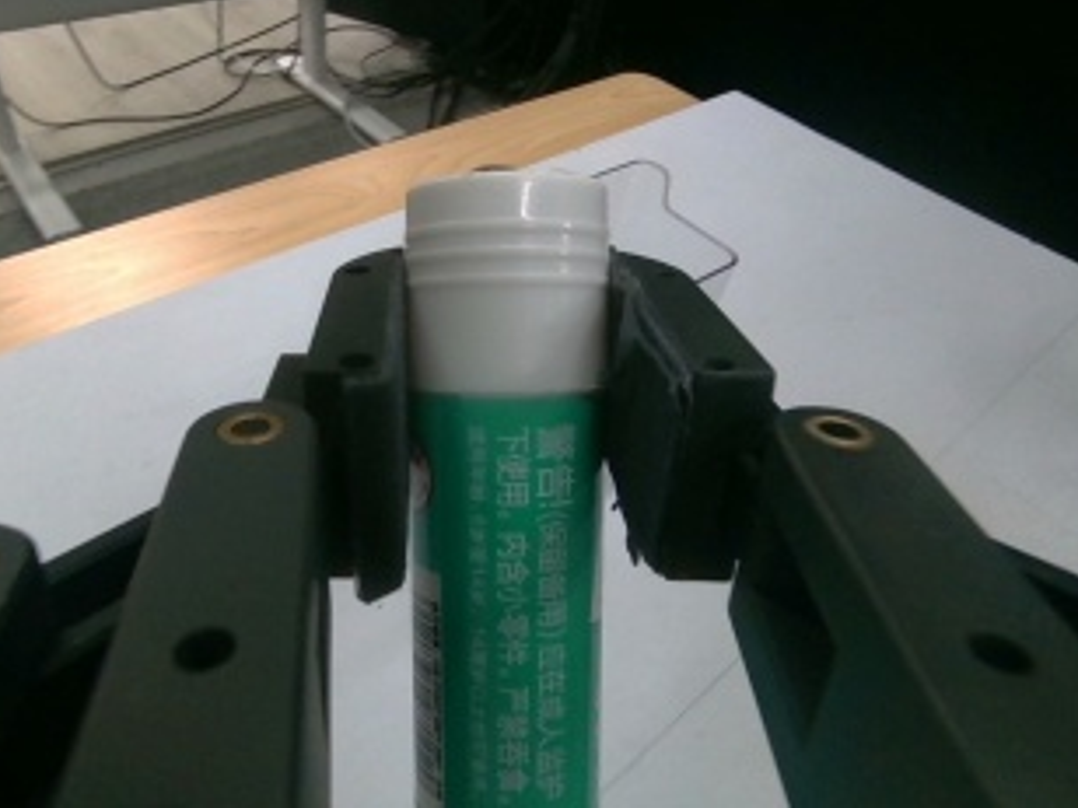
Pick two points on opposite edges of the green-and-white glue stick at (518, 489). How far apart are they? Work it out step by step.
Physical span ≈ 2.3 cm
Opposite edges: (425, 489), (596, 489)
Apparent span = 596 − 425 = 171 px
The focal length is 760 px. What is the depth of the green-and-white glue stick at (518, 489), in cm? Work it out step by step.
Distance from the camera = focal length × physical span ÷ apparent span = 760 × 2.3 ÷ 171 = 10.2 cm
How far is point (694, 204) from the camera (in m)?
0.504
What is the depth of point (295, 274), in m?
0.407
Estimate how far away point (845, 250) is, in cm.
48.6
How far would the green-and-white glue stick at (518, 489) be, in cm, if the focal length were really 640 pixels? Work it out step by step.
Distance from the camera = focal length × physical span ÷ apparent span = 640 × 2.3 ÷ 171 = 8.6 cm
